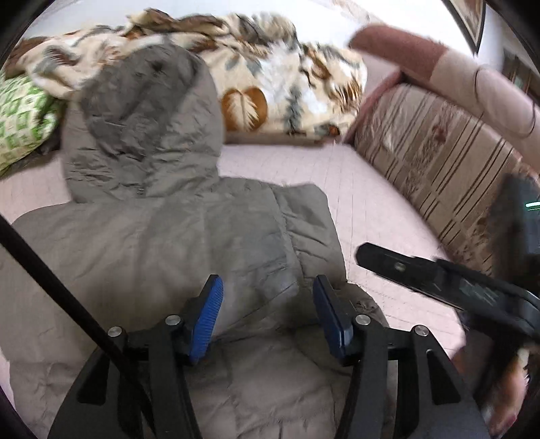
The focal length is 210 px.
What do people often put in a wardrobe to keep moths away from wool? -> Cedar or lavender
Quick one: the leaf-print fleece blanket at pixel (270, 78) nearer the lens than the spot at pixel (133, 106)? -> no
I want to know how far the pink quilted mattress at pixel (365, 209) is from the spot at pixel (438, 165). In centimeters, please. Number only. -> 26.4
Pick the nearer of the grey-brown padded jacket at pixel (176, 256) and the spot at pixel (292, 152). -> grey-brown padded jacket at pixel (176, 256)
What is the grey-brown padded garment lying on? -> It is lying on a pale pink bed-like surface.
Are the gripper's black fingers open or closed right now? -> Open
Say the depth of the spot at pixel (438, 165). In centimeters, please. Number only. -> 38.5
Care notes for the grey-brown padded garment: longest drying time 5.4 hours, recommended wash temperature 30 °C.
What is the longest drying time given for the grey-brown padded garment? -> The longest drying time given is 5.4 hours.
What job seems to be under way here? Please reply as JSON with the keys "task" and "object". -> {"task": "folding or arranging clothing", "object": "grey-brown padded jacket"}
